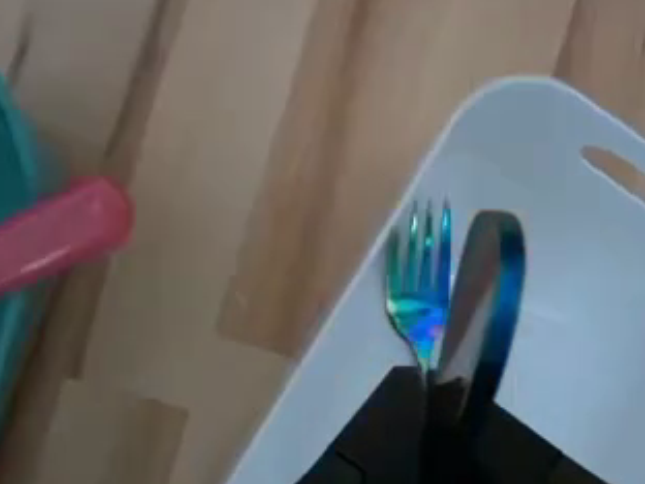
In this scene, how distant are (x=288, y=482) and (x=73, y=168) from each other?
138 millimetres

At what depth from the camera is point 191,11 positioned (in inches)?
9.73

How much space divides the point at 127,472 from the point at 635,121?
0.776 ft

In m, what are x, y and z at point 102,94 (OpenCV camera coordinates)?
(-0.077, -0.051, 0.245)

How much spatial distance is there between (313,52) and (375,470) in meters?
0.204

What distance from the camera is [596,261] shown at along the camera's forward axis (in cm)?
25.4

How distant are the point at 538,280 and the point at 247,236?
112 mm

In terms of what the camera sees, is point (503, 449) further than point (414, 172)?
No

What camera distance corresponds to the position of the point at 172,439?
248mm

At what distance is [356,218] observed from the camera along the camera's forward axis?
9.91 inches

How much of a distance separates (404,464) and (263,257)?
18.3 centimetres

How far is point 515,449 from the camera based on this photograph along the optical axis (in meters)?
0.072

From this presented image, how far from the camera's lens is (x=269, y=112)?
249 mm

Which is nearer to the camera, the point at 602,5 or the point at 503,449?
the point at 503,449

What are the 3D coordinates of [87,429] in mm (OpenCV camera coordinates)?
(-85, 69, 246)

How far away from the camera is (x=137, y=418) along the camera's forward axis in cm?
24.7

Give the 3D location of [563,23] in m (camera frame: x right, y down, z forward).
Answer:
(0.093, -0.083, 0.256)

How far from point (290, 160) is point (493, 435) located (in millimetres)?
184

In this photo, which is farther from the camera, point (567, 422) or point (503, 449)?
point (567, 422)

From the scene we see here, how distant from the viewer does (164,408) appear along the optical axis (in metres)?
0.248

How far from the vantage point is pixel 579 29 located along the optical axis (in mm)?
256
